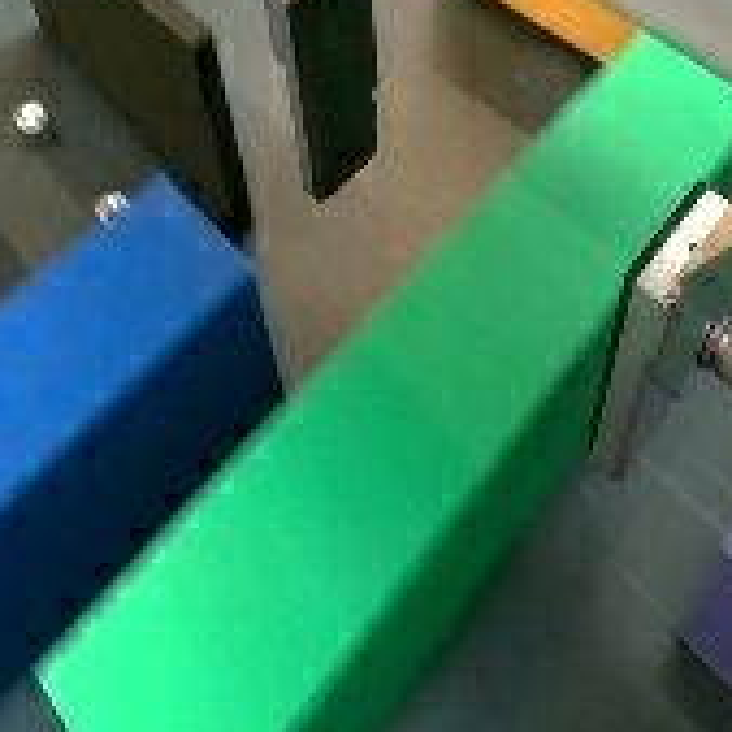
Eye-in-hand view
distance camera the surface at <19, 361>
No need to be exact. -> 6 inches
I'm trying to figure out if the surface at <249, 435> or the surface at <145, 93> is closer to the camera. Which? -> The surface at <249, 435>
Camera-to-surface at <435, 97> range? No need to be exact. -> 9 inches
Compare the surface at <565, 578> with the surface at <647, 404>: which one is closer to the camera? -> The surface at <647, 404>
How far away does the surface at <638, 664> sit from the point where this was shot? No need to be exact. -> 5 inches
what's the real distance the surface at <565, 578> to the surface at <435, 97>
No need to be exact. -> 6 inches
